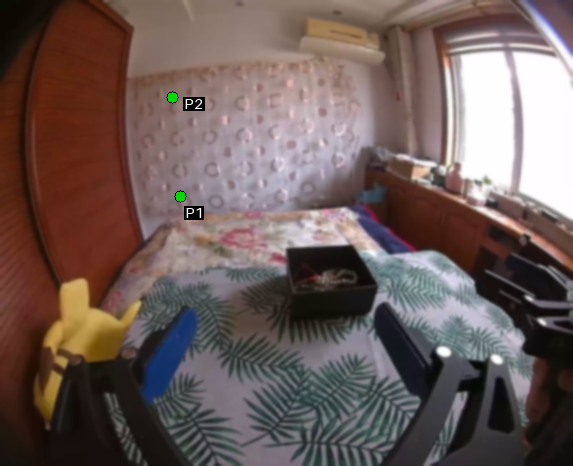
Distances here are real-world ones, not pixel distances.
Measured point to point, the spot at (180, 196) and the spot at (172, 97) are 101 centimetres apart.
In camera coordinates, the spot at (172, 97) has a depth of 154 centimetres.
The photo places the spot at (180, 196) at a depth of 199 centimetres.
